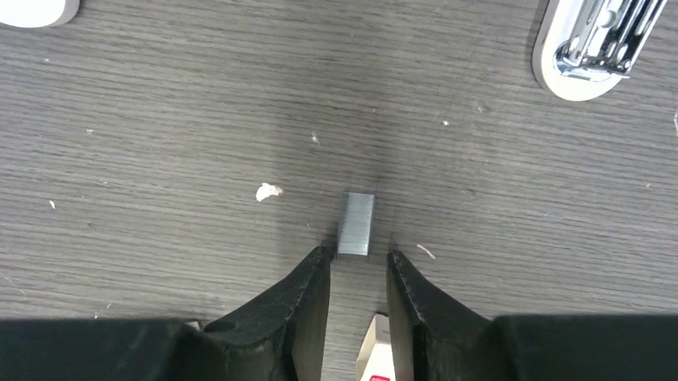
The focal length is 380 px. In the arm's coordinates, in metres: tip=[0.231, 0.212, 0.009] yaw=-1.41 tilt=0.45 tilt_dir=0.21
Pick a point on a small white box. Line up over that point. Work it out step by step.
Small white box: at (375, 365)
Spot straight below the gripper: (357, 257)
Offset right in the picture: about 0.008 m
Offset up in the picture: about -0.043 m
Picture right, in the arm's axes = (cos(yaw), sin(yaw)) = (cos(-1.41), sin(-1.41)) = (0.160, -0.987)
Picture up, in the arm's axes = (-sin(yaw), cos(yaw)) = (0.987, 0.160)
Move = offset right * picture right + offset up * picture up = 0.008 * (0.160, -0.987) + (-0.043) * (0.987, 0.160) = (-0.041, -0.015) m
Goal = tip + move = (0.231, 0.212) + (-0.041, -0.015) = (0.190, 0.197) m
Length of the move = sqrt((-0.041)^2 + (-0.015)^2) = 0.044 m
Lined up before moving (within 0.02 m)? 0.044 >= 0.02, so no
